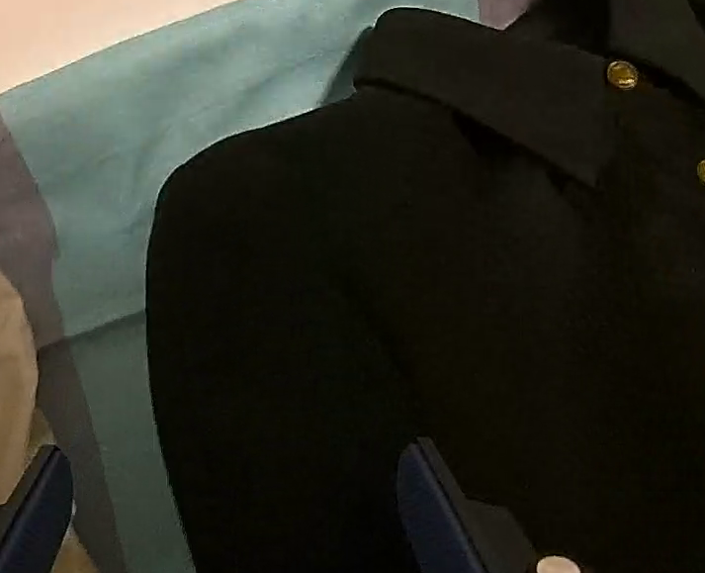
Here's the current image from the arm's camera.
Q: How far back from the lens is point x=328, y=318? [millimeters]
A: Depth: 168 mm.
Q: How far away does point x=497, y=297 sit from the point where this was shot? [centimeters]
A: Estimated at 18.0 cm.
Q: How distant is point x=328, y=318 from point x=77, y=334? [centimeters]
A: Roughly 9.7 cm in a straight line.
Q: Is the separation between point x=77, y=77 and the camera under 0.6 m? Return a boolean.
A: true
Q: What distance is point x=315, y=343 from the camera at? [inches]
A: 6.4 in, roughly.
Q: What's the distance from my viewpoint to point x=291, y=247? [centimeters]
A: 18.1 cm from the camera.
